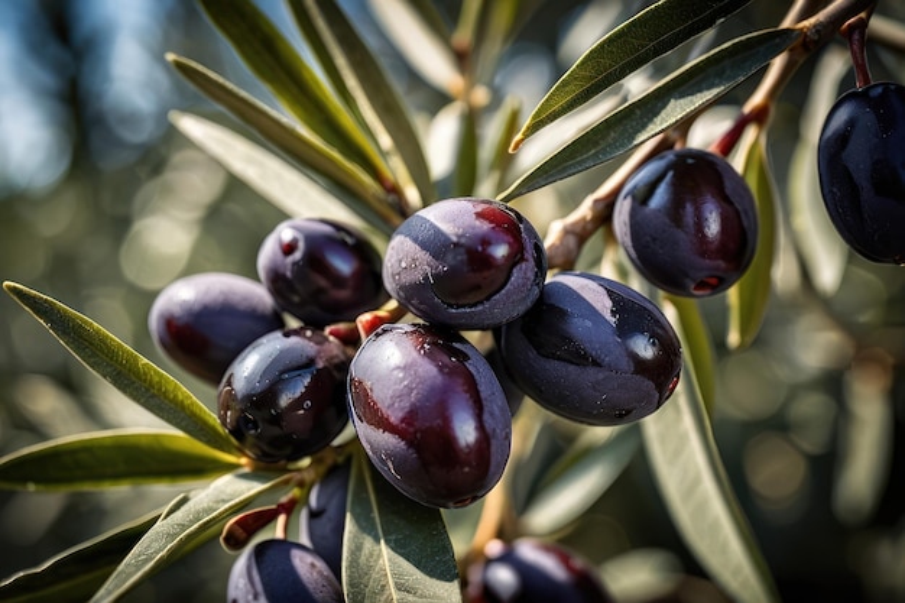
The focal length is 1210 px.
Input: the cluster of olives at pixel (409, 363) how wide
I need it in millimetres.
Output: 61 mm.
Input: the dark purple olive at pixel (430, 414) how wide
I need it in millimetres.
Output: 18 mm.
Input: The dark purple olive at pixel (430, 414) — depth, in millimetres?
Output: 142 mm.
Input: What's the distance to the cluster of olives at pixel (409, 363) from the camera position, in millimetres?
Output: 143 mm.
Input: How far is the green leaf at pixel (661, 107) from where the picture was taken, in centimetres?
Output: 15.0 cm.
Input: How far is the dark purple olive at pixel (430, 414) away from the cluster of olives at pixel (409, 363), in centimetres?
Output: 0.6 cm.
